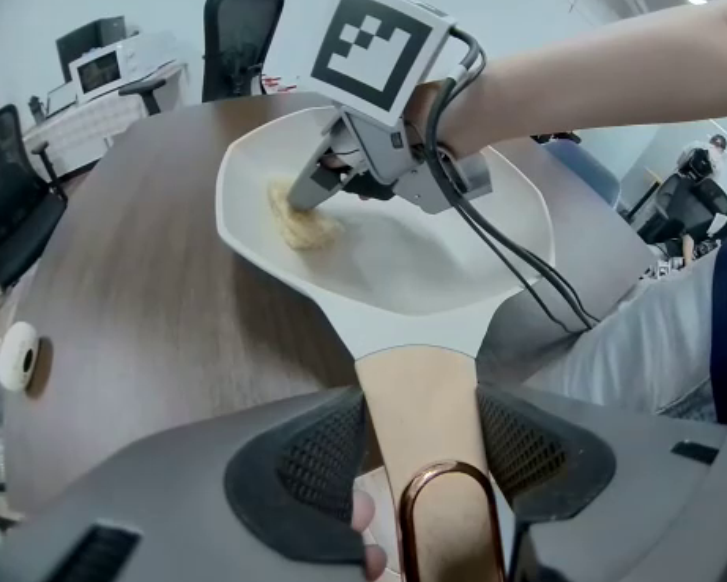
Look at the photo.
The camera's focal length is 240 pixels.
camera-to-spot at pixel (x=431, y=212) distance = 7.5 inches.
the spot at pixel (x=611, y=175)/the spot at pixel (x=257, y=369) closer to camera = The spot at pixel (x=257, y=369).
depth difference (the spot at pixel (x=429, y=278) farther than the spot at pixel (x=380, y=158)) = 3.7 inches.
